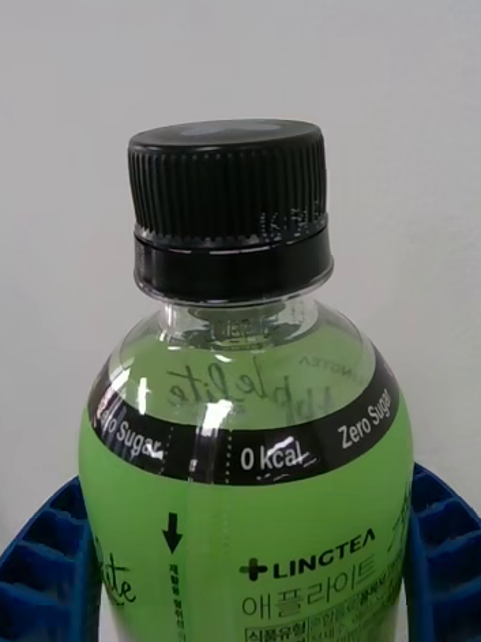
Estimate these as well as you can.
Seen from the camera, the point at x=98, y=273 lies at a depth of 34.1 cm.
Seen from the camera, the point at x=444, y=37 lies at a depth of 18.8 cm.
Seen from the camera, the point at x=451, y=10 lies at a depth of 18.3 cm.
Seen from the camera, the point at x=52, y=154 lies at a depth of 32.0 cm.
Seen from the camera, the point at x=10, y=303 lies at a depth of 41.0 cm.
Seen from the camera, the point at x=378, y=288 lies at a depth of 24.1 cm.
